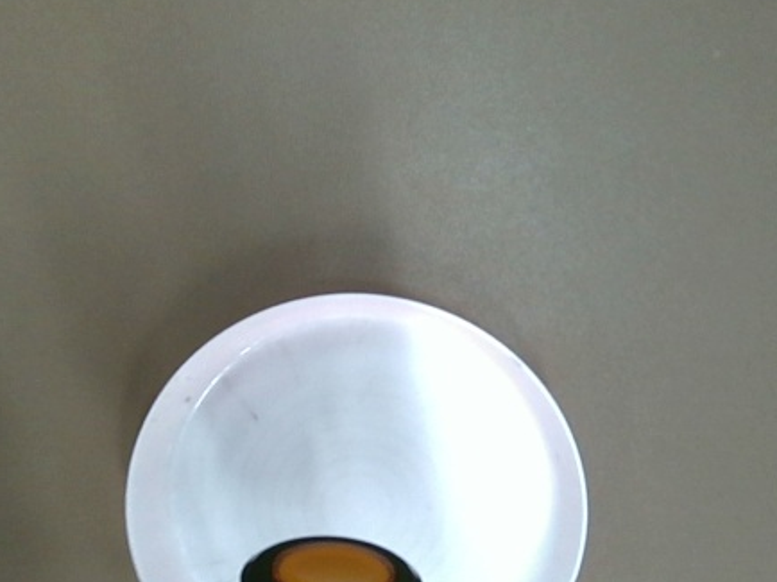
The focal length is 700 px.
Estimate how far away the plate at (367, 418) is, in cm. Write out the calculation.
Real size ~ 18.3 cm
Opposite edges: (132, 451), (586, 504)
Apparent size = sqrt((586 - 132)**2 + (504 - 451)**2) = 457 px
Distance = focal length * real size / apparent size = 700 * 18.3 / 457 = 28.0 cm
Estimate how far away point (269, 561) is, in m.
0.14
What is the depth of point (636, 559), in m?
0.30
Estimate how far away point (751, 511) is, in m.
0.29
